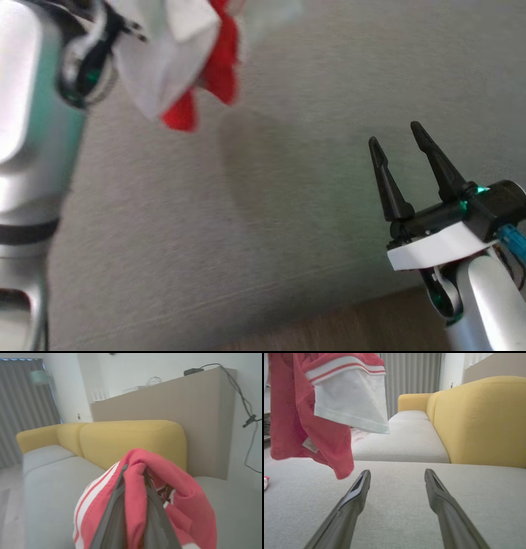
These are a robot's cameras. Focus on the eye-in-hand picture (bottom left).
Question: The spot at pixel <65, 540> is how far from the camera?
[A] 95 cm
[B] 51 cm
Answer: B

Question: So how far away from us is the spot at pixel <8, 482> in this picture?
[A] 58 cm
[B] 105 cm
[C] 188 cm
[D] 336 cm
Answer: C

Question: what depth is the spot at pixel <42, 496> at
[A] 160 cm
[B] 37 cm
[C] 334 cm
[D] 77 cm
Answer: D

